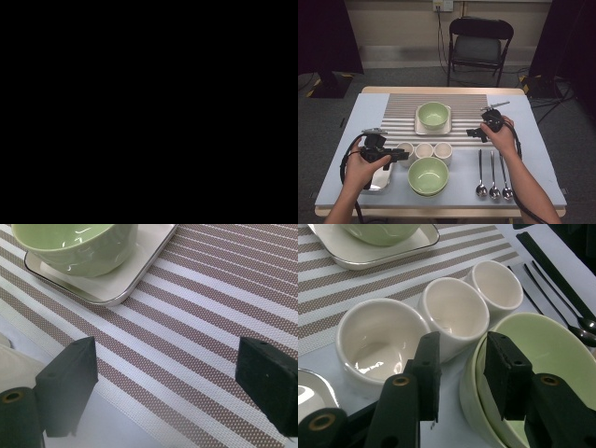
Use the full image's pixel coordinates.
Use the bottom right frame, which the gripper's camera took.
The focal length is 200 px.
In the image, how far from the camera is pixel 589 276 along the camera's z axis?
1.517 feet

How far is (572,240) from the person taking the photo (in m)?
0.518

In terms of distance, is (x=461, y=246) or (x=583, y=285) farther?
(x=583, y=285)

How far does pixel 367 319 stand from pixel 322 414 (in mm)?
103

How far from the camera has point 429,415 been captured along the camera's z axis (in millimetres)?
77

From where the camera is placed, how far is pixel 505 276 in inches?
9.02

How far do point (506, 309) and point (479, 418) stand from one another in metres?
0.104

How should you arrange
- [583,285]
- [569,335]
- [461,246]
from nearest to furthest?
[569,335] → [461,246] → [583,285]

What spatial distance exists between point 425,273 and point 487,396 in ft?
0.605

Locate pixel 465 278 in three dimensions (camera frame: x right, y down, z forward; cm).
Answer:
(2.0, -5.9, 21.0)

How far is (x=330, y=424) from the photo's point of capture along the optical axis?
0.173 feet

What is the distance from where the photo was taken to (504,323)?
16.9 centimetres

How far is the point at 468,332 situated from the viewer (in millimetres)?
202

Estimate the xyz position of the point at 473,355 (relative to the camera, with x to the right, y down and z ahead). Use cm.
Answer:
(2.1, 1.6, 16.3)

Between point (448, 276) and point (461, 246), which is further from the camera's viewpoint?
point (461, 246)

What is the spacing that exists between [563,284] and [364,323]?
388mm

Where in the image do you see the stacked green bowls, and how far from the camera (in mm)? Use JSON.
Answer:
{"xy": [545, 364], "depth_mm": 211}

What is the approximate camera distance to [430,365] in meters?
0.075
